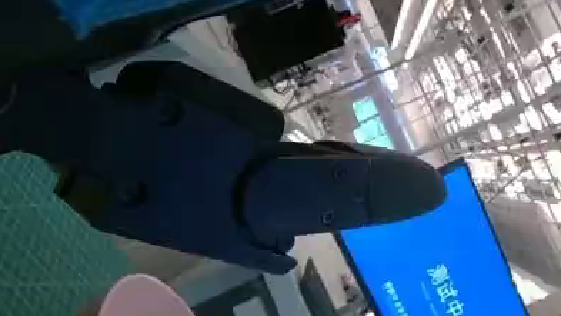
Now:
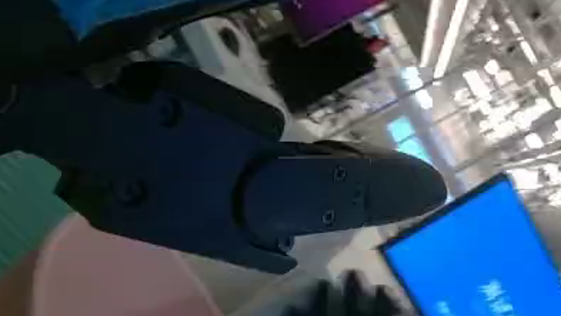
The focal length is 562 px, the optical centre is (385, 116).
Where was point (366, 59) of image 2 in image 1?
[335, 33]
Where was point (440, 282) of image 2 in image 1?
[390, 263]
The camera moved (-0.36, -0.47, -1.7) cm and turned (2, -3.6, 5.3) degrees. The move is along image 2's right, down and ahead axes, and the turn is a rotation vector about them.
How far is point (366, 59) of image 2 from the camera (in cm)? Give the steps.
In image 1: (335, 33)
Lens distortion: small
With the camera's turn undone = (335, 33) rotated by (-2, 3.6, -5.3) degrees = (364, 57)
Disparity in x = 364 - 366 = -2 px, too small to triangulate
Depth by eye ≈ 205.5 cm
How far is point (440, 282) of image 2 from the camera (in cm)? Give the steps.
In image 1: (390, 263)
Lens distortion: small
With the camera's turn undone = (390, 263) rotated by (-2, 3.6, -5.3) degrees = (440, 282)
Disparity in x = 440 - 440 = 0 px, too small to triangulate
Depth by eye ≈ 124.0 cm
